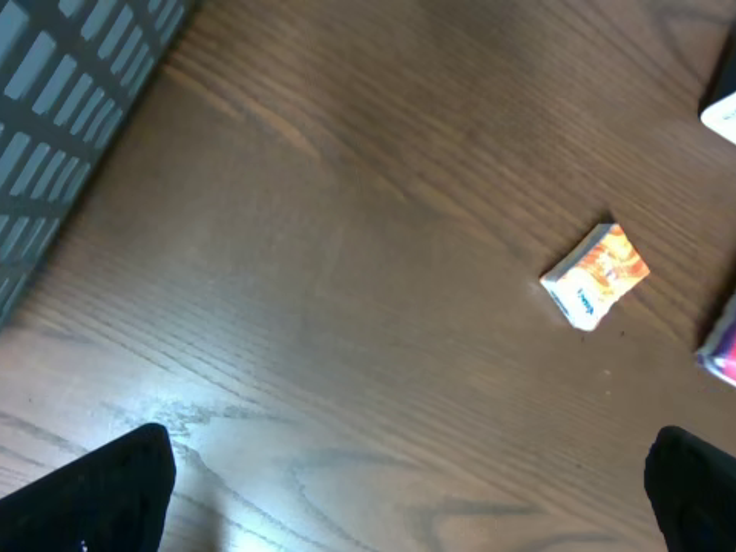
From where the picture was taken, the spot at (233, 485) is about 37 cm away.
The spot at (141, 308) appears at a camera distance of 35 cm.
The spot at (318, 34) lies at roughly 37 cm from the camera.
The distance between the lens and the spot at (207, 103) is 36 cm.
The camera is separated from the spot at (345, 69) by 37 cm.
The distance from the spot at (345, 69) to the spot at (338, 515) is 34 cm.
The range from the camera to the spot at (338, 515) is 38 cm.
